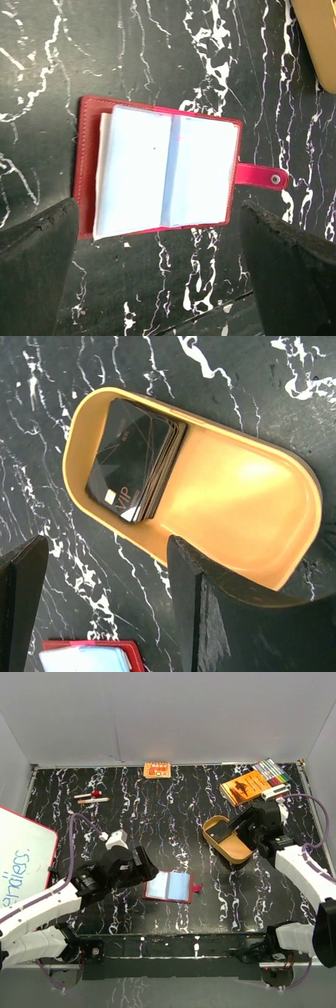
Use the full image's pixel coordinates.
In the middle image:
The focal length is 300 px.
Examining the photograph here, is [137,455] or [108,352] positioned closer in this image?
[137,455]

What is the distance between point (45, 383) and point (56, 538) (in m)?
0.170

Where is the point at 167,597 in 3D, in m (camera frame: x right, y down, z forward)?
(-0.001, 0.085, 0.277)

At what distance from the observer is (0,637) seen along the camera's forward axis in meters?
0.083

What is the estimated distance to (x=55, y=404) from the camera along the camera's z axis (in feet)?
0.989

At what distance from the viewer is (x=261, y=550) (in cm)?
22.7

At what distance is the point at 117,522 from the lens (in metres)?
0.245

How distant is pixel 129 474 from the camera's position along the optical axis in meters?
0.236

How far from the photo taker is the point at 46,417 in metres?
0.311

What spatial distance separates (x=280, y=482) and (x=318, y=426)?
0.040 meters

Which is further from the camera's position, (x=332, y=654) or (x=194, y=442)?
(x=194, y=442)

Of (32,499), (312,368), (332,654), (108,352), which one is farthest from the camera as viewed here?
(32,499)

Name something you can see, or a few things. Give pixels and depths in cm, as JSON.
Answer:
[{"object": "tan oval tray", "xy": [244, 497], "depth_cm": 22.7}, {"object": "credit cards", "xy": [132, 459], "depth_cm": 23.2}]

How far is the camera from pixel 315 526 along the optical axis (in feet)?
0.564

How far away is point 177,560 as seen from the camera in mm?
125

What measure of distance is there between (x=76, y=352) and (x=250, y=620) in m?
0.293

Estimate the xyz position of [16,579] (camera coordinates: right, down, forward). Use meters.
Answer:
(-0.051, 0.026, 0.096)

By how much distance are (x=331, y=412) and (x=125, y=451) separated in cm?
13.6
